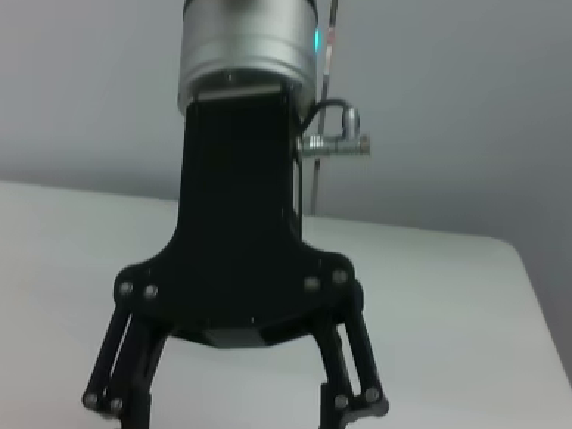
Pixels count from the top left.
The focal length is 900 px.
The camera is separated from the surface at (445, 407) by 0.577m.
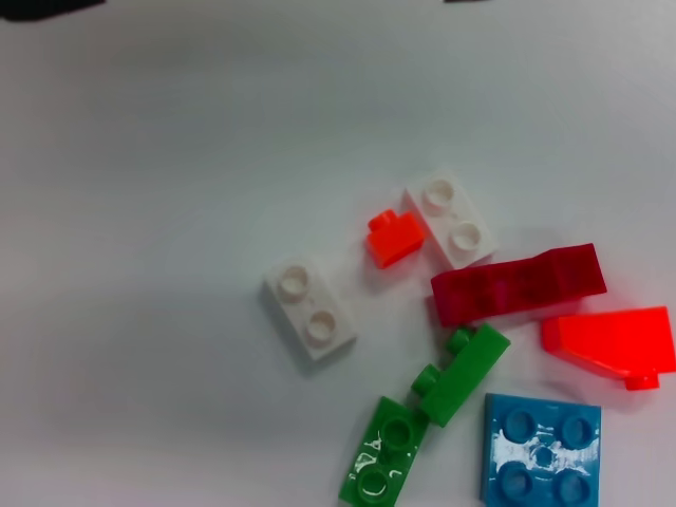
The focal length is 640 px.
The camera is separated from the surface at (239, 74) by 0.215m.
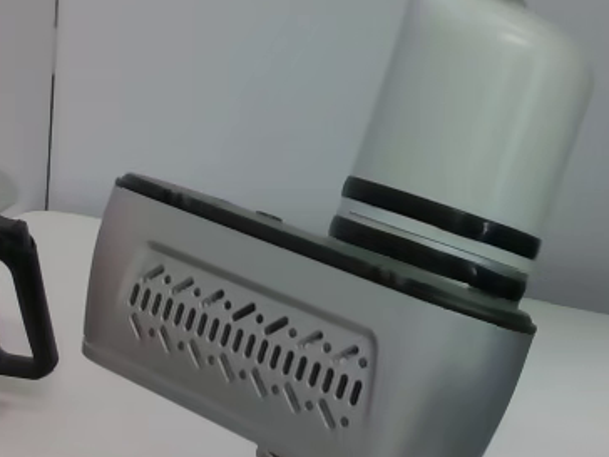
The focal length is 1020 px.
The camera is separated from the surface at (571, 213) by 0.899m.
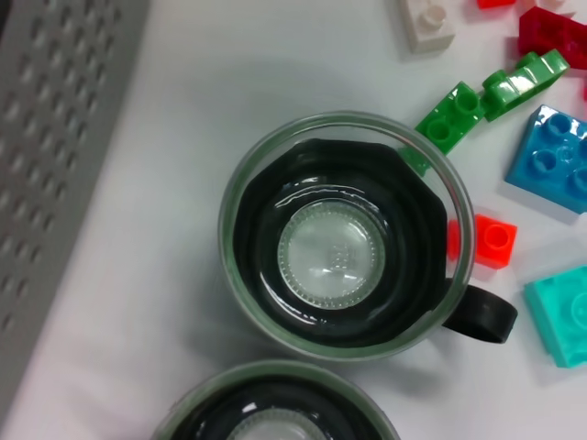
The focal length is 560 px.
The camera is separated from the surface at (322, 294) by 0.202m.
